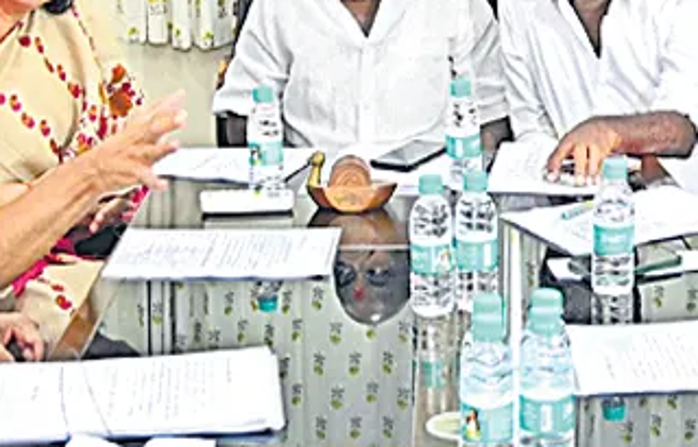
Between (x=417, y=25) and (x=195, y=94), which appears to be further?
(x=195, y=94)

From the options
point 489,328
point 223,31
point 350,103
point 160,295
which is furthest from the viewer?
point 223,31

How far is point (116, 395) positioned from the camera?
6.42 feet

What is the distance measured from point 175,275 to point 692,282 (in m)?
0.68

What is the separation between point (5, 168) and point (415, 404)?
142cm

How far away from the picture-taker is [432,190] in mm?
2401

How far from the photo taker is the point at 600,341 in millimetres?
2159

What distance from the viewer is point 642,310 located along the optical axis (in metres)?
2.31

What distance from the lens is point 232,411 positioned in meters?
1.92

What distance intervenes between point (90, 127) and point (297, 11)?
56 cm

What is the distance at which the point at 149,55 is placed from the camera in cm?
483

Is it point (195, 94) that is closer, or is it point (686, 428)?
point (686, 428)

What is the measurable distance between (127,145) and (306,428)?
70 centimetres

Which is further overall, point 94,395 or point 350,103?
point 350,103

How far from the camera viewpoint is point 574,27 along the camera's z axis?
3.70m

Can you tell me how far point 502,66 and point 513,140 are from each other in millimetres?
166

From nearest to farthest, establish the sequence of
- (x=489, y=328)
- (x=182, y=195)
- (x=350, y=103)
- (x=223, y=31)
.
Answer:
(x=489, y=328), (x=182, y=195), (x=350, y=103), (x=223, y=31)

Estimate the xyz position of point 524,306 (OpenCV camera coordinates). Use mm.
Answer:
(216, 102, 2302)

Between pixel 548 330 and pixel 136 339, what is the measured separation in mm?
613

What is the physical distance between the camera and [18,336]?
275cm

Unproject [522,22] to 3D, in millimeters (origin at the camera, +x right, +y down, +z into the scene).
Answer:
(347, -403, 3753)

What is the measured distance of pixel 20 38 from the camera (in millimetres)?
3313

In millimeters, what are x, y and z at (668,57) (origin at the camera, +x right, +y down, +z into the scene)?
(612, -318, 3604)
